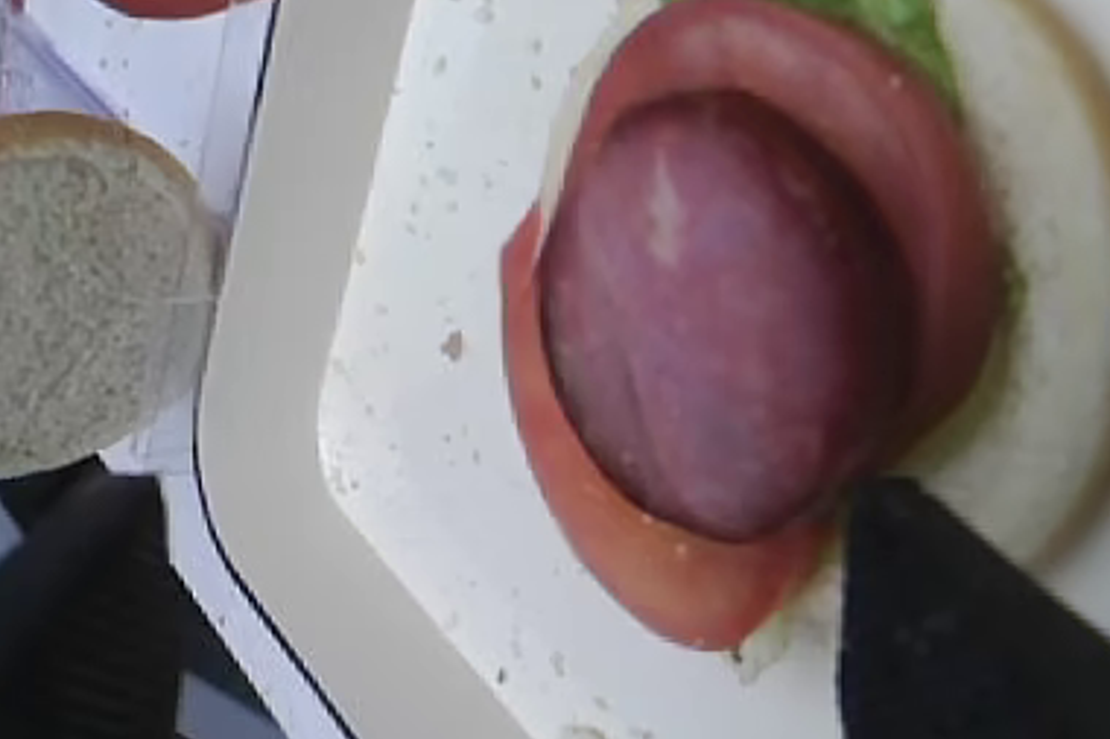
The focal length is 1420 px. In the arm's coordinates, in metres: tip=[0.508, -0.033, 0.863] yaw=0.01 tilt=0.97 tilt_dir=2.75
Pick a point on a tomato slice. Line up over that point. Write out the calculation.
Tomato slice: at (699, 588)
Spot straight below the gripper: (1022, 463)
Error right in the image ≈ -0.042 m
Error up in the image ≈ -0.025 m
Image right, in the arm's axes = (cos(yaw), sin(yaw)) = (cos(0.01), sin(0.01)) = (1.000, 0.010)
Image up, in the arm's axes = (-sin(yaw), cos(yaw)) = (-0.010, 1.000)
Move = error right · image right + error up · image up = -0.042 · (1.000, 0.010) + (-0.025) · (-0.010, 1.000) = (-0.042, -0.025) m
New position = tip + move = (0.508, -0.033) + (-0.042, -0.025) = (0.466, -0.058) m
Length of the move = √((-0.042)² + (-0.025)²) = 0.049 m
Lined up to begin with (within 0.02 m)? 0.049 ≥ 0.02, so no
